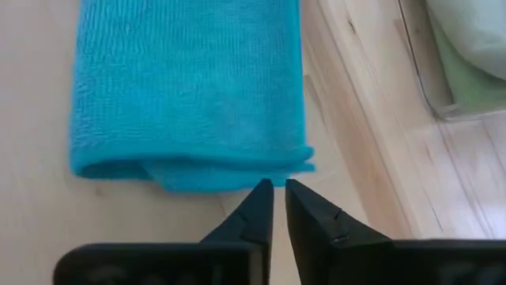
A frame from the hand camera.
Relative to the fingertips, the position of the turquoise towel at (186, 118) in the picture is higher.
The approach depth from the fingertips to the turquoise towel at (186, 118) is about 0.034 metres.
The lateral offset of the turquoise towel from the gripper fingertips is 0.046 metres left.
